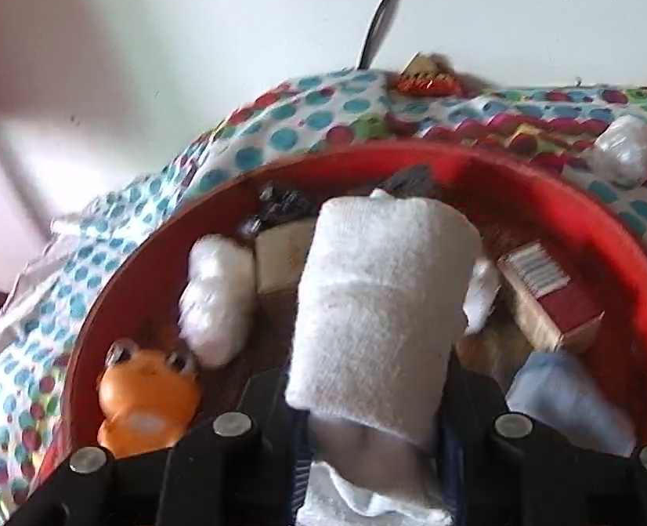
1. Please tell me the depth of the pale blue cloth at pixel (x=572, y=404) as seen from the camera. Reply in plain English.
In camera coordinates, the pale blue cloth at pixel (x=572, y=404) has a depth of 0.174 metres.
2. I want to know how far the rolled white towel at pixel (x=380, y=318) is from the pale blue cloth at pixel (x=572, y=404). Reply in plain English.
The real-world distance between the rolled white towel at pixel (x=380, y=318) and the pale blue cloth at pixel (x=572, y=404) is approximately 0.129 metres.
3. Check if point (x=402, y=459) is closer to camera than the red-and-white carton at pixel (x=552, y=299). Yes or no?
Yes.
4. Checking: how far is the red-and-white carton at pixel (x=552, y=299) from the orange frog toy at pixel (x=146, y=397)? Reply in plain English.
The Euclidean distance from the red-and-white carton at pixel (x=552, y=299) to the orange frog toy at pixel (x=146, y=397) measures 0.206 metres.
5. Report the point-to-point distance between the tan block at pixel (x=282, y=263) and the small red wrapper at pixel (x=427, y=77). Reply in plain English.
The small red wrapper at pixel (x=427, y=77) lies at a distance from the tan block at pixel (x=282, y=263) of about 0.282 metres.
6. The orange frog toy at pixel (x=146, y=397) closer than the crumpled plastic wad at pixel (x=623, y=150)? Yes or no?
Yes.
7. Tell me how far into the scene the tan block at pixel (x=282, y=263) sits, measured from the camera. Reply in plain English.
The tan block at pixel (x=282, y=263) is at a depth of 0.260 metres.
